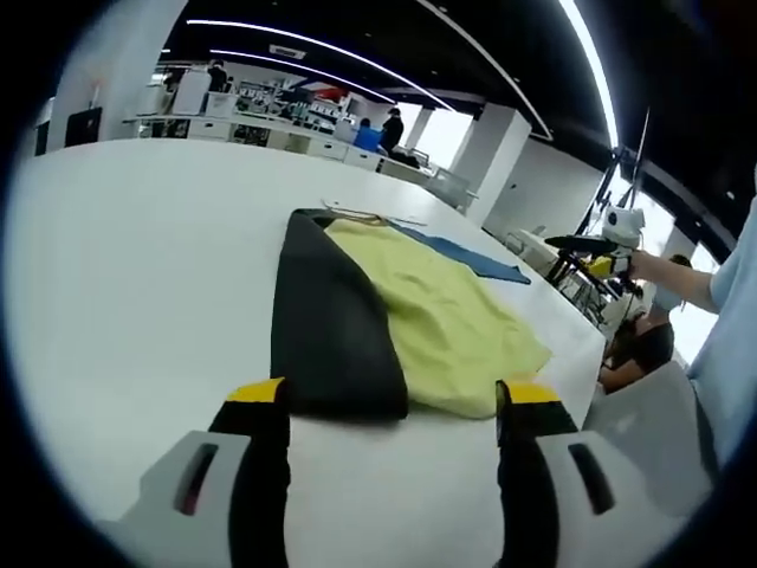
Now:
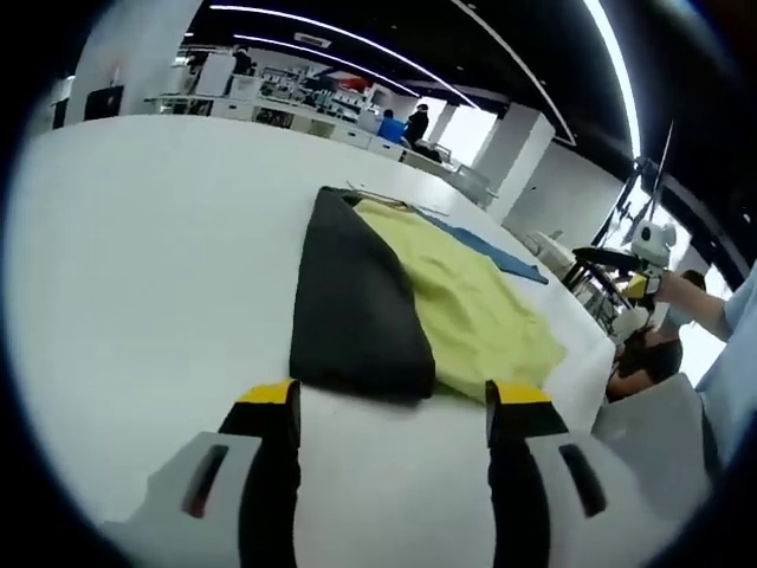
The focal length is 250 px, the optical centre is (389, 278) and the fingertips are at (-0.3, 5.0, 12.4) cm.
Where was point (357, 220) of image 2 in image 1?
[328, 243]
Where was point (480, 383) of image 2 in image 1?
[458, 398]
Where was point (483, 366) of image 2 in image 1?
[459, 382]
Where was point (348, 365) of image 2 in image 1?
[322, 392]
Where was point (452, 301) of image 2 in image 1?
[427, 317]
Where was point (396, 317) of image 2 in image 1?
[369, 341]
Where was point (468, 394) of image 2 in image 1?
[449, 409]
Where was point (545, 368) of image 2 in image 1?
[528, 374]
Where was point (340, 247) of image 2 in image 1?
[311, 273]
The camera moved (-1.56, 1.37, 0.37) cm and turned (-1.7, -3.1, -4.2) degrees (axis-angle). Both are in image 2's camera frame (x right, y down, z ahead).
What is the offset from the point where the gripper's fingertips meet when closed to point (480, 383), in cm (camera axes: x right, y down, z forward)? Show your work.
Match in image 1: (458, 398)
Lens distortion: too large to triangulate
Estimated depth ≈ 18.2 cm
Right of the camera ≈ 7.5 cm
Down from the camera ≈ 8.6 cm
From the fingertips = (right, down, depth) - fingertips = (7.5, 8.6, 18.2) - (-0.3, 5.0, 12.4) = (7.8, 3.6, 5.8) cm
If I closed now, would that point be between the fingertips? no
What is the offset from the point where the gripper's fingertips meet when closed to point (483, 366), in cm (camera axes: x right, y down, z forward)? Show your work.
Match in image 1: (459, 382)
Lens distortion: too large to triangulate
Estimated depth ≈ 20.7 cm
Right of the camera ≈ 8.5 cm
Down from the camera ≈ 8.0 cm
From the fingertips = (right, down, depth) - fingertips = (8.5, 8.0, 20.7) - (-0.3, 5.0, 12.4) = (8.8, 3.0, 8.3) cm
If I closed now, would that point be between the fingertips? no
